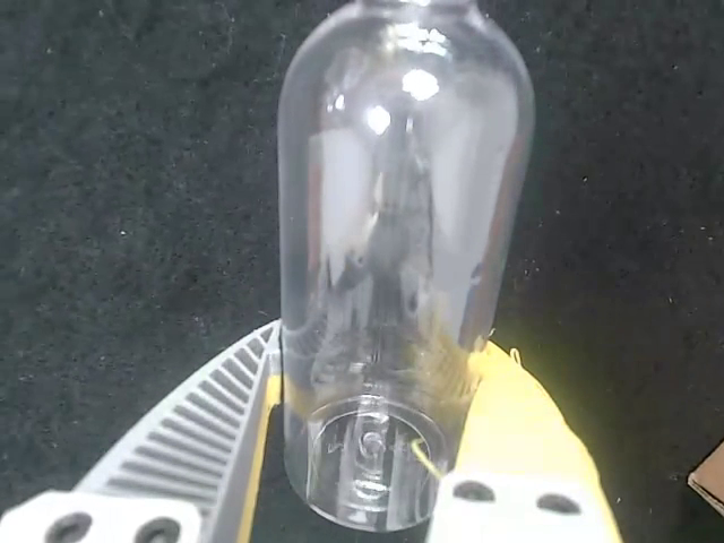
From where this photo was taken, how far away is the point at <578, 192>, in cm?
I'd estimate 16.6 cm.
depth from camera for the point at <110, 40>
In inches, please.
I'd say 5.9 in.
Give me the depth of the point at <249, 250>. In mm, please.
Approximately 161 mm.
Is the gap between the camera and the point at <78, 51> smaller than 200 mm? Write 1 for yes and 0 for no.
1
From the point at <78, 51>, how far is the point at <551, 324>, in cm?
Best guess: 16.9 cm.
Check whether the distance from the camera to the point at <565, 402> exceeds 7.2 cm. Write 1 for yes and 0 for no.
1
